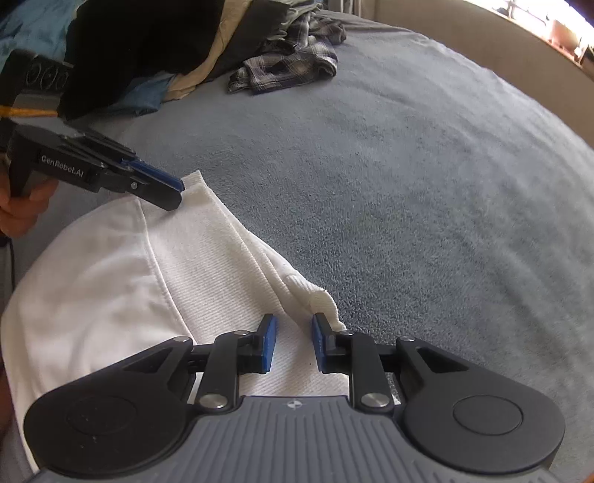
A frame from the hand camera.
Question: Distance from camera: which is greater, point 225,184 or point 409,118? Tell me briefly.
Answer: Point 409,118, I'd say.

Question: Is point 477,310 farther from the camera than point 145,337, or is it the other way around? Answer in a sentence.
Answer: Point 477,310 is deeper.

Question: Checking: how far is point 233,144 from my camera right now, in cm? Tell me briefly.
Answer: Depth: 25.3 cm.

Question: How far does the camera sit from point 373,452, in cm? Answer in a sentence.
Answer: I'd say 4.0 cm.

